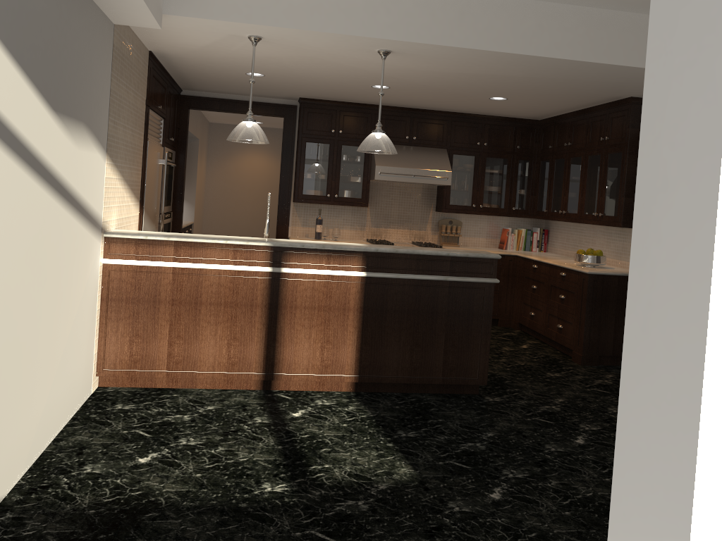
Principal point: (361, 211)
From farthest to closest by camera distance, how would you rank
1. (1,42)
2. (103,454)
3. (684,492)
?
1. (103,454)
2. (1,42)
3. (684,492)

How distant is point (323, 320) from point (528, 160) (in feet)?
14.4

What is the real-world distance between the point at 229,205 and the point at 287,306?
690 centimetres

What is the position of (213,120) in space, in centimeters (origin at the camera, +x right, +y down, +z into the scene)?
(-253, -156, 1068)

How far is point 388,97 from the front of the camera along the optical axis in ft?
22.9

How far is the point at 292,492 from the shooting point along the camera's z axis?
3021 mm

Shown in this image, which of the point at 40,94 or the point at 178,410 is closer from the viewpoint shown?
the point at 40,94

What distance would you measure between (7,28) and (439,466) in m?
2.98

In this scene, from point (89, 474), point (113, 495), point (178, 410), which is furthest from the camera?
point (178, 410)

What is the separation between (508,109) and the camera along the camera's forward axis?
7.22 meters

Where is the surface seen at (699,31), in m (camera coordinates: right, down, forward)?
(0.40, -0.22, 0.74)

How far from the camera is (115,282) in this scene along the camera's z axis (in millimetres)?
4286

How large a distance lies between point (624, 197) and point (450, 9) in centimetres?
272

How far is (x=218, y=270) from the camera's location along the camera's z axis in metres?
4.38

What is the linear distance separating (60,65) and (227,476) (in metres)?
2.24

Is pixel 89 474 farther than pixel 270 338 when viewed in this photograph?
No

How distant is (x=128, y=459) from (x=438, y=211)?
209 inches

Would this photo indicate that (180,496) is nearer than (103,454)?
Yes

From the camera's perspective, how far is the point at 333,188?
296 inches

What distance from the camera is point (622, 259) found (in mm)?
6436

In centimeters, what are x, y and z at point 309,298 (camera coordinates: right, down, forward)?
(-37, 63, 450)

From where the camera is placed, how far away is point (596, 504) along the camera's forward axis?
3.12 meters

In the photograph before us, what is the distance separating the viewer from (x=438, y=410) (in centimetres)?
436
